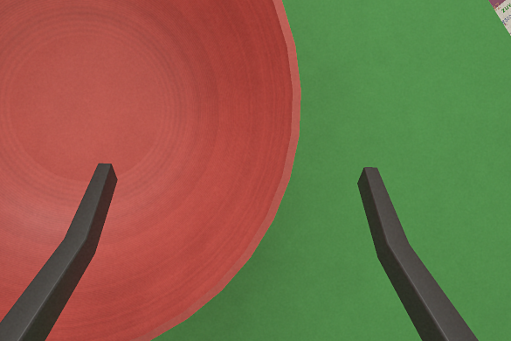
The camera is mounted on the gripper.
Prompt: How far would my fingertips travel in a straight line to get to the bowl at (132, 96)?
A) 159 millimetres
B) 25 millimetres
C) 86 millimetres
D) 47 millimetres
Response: C

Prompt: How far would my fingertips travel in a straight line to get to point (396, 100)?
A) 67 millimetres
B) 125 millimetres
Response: B

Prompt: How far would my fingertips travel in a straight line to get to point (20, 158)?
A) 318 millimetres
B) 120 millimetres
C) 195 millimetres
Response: B

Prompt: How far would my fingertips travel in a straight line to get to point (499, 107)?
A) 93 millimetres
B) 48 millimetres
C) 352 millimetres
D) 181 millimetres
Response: D

